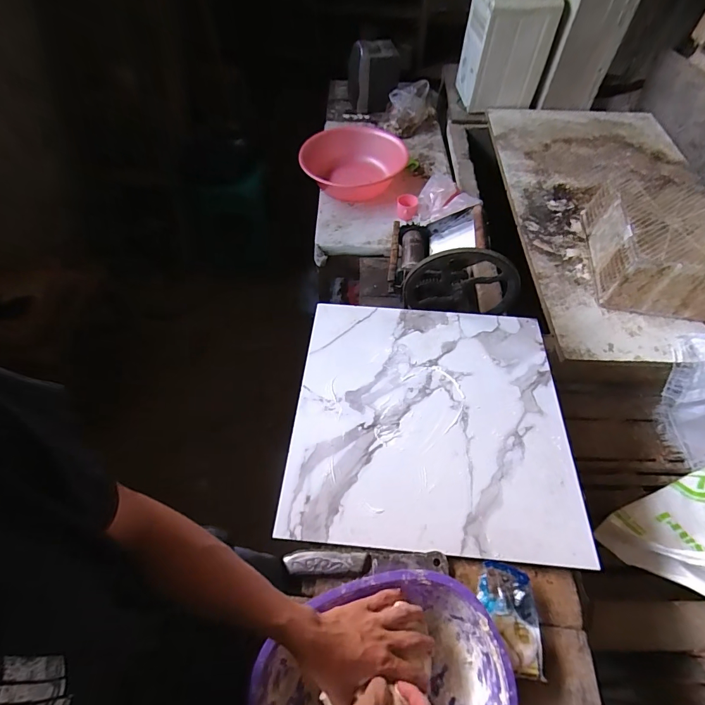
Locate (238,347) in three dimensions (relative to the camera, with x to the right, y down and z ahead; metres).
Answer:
(-0.566, -0.024, 1.907)

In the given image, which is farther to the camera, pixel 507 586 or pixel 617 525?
pixel 617 525

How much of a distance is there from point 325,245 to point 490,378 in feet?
2.842

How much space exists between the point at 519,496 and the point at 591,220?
1216mm

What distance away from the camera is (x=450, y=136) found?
1.912 m

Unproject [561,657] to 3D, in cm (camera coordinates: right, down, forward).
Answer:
(28.7, 41.8, 52.5)

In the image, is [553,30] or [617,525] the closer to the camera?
[617,525]

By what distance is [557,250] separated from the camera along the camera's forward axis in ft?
4.412

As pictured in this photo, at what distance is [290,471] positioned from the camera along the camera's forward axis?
2.156ft

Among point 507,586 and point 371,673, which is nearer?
point 371,673

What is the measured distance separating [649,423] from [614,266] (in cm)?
48.5

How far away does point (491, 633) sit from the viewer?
1.588 ft

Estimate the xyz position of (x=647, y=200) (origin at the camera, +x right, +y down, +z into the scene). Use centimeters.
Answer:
(98.1, -50.7, 127.4)

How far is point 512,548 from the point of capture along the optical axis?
1.938ft

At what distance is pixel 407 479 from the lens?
65.0 centimetres

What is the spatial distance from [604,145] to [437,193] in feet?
3.025

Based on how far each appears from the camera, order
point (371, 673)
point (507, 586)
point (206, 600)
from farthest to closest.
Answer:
1. point (507, 586)
2. point (371, 673)
3. point (206, 600)

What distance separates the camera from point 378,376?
2.531 feet

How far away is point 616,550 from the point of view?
833mm

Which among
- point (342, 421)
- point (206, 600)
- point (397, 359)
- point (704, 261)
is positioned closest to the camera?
point (206, 600)

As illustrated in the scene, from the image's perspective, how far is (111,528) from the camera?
1.052ft

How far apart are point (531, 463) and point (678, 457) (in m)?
0.738

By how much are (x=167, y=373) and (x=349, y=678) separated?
1618mm
